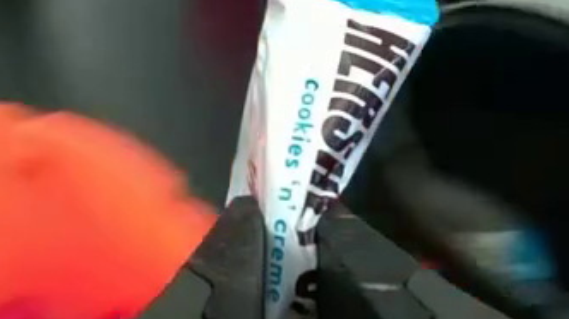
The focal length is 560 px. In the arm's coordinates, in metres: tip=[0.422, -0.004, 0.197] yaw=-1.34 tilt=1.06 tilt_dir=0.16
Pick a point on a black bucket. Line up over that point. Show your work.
Black bucket: pixel (556, 122)
Where the gripper would land: (282, 232)
Offset right in the picture ≈ 0.195 m
Offset up in the picture ≈ 0.157 m
Picture right, in the arm's axes = (cos(yaw), sin(yaw)) = (cos(-1.34), sin(-1.34)) = (0.229, -0.973)
Picture up, in the arm's axes = (-sin(yaw), cos(yaw)) = (0.973, 0.229)
Move = offset right × picture right + offset up × picture up = 0.195 × (0.229, -0.973) + 0.157 × (0.973, 0.229) = (0.197, -0.154) m
New position = tip + move = (0.422, -0.004) + (0.197, -0.154) = (0.619, -0.158) m
Length of the move = √(0.197² + (-0.154)²) = 0.250 m
Lined up to begin with (within 0.02 m)? 0.250 ≥ 0.02, so no
